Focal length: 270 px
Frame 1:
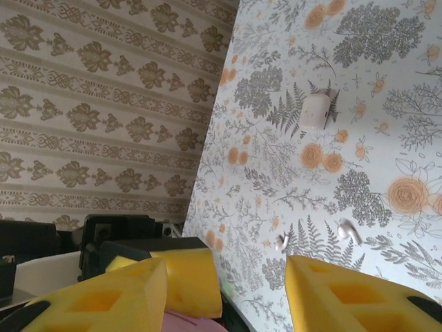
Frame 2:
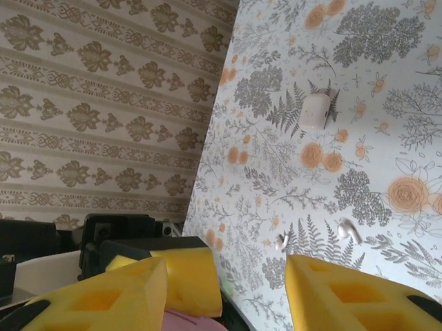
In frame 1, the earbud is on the right.
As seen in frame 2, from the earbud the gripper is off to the left.
